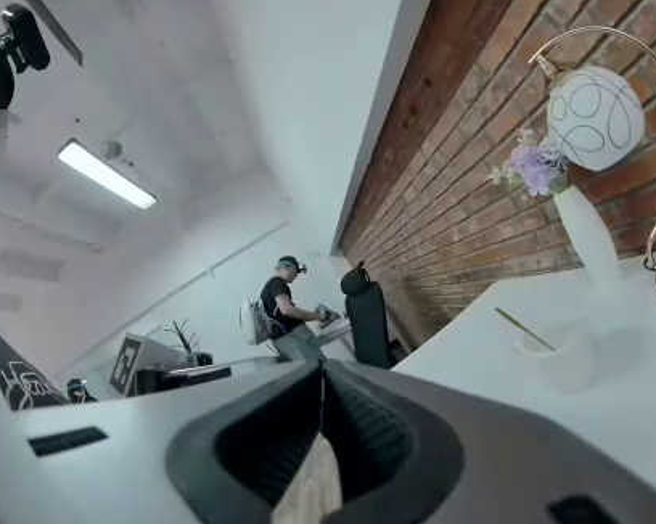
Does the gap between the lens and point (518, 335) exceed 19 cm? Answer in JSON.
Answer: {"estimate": true}
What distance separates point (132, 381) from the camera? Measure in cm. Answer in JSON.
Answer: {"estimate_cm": 16.4}
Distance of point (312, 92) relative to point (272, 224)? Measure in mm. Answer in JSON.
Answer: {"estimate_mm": 2464}
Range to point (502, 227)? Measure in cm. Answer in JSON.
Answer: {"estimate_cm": 62.8}
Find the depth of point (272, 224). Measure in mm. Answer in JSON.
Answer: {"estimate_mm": 3217}
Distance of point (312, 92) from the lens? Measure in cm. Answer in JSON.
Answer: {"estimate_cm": 86.0}
